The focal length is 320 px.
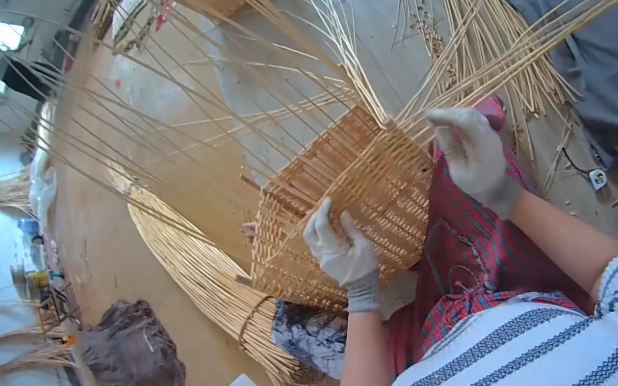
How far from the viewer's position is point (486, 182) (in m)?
0.350

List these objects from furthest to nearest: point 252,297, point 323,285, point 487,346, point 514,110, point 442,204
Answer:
1. point 252,297
2. point 514,110
3. point 323,285
4. point 442,204
5. point 487,346

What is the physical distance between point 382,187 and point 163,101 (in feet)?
4.713

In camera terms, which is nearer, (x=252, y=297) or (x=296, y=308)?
(x=296, y=308)

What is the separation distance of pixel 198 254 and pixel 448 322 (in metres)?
1.003

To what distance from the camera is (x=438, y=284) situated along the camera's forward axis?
1.956 ft

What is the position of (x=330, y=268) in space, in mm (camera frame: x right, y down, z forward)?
(32, 115, 474)

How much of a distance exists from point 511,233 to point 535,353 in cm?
26.9

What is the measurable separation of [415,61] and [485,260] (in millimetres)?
701

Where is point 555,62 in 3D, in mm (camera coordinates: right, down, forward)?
(682, -411, 645)

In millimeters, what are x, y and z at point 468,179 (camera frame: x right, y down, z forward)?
(202, -20, 365)

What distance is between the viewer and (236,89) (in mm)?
1341

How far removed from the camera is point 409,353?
0.518 metres

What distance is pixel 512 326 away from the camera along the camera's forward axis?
22.6 centimetres

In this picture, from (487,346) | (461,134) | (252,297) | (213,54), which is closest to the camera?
(487,346)

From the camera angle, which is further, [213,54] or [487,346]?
[213,54]

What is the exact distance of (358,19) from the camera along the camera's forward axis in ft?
3.266

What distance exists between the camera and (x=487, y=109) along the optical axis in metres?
0.618

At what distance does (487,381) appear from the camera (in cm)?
19.2

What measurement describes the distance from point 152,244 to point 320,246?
1145 millimetres

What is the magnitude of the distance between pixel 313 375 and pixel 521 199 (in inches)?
35.82

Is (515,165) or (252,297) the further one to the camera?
(252,297)

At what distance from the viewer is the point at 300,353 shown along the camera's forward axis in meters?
0.592
